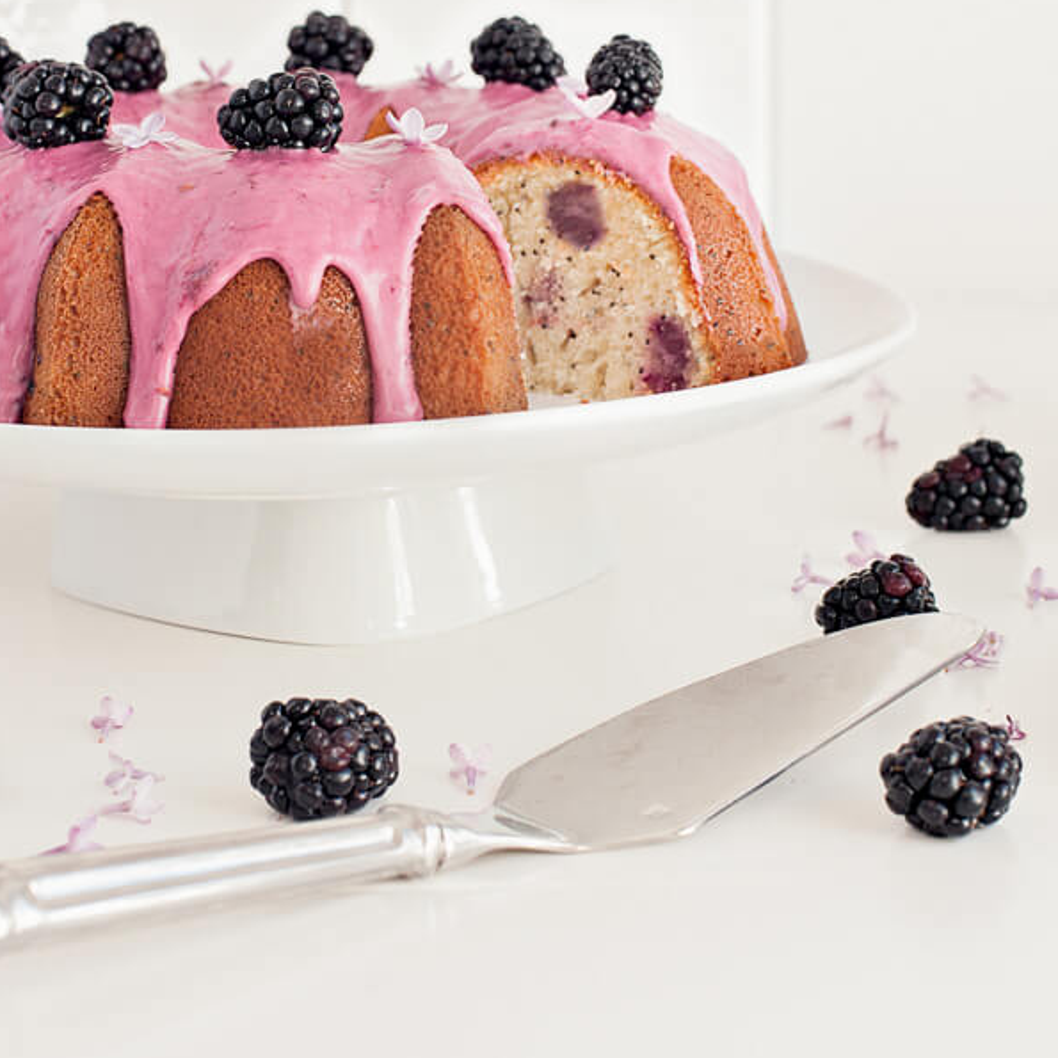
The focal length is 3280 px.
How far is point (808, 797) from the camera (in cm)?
66.3
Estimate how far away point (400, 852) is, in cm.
60.9
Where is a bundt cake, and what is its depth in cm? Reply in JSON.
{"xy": [294, 246], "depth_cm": 74.3}
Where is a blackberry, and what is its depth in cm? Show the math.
Position in the image: (322, 756)
Edge pixels: (251, 761), (397, 753)
Span in the image = sqrt((397 - 251)**2 + (761 - 753)**2) = 146 px
Physical span ~ 2.9 cm
Distance = focal length * physical span / span in the image = 3280 * 2.9 / 146 = 65.2 cm
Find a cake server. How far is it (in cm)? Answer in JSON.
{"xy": [529, 813], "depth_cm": 64.1}
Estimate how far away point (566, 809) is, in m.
0.642
